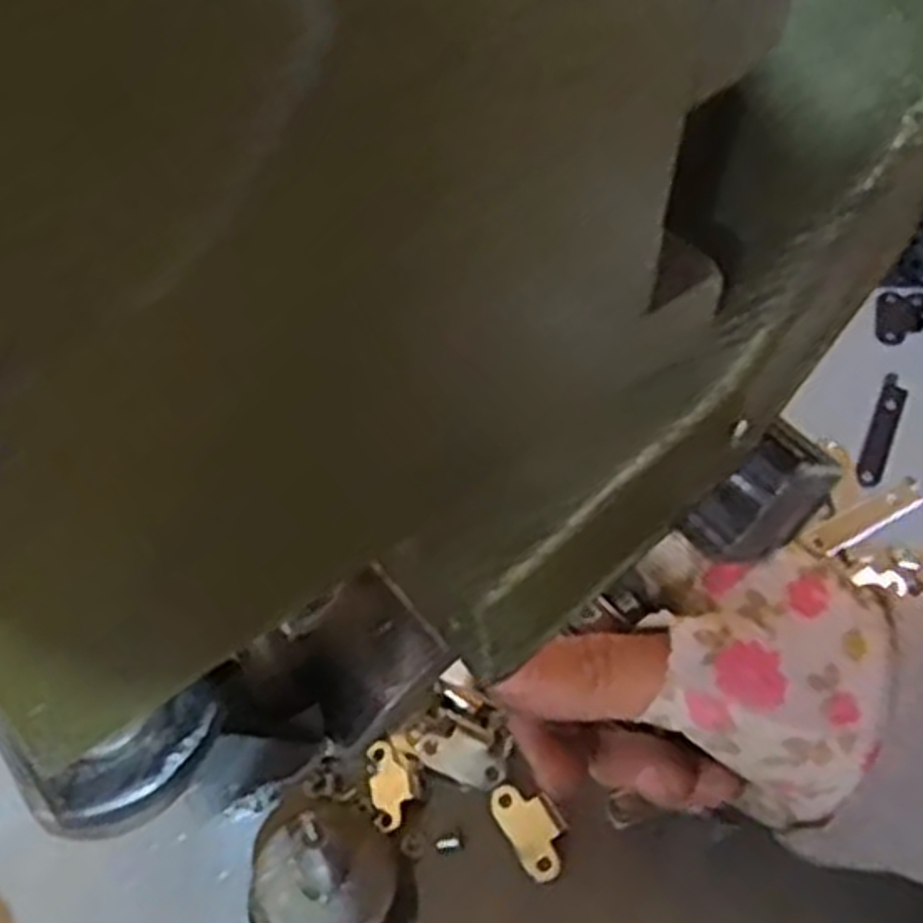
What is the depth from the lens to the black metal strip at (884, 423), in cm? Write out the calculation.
Edge pixels: (897, 375), (863, 485)
Physical size across the line of sight: about 4.3 cm
Size in the image = sqrt((897 - 863)^2 + (485 - 375)^2) = 115 px
Focal length: about 1100 px
Depth = focal length * physical size / size in the image = 1100 * 4.3 / 115 = 41.1 cm
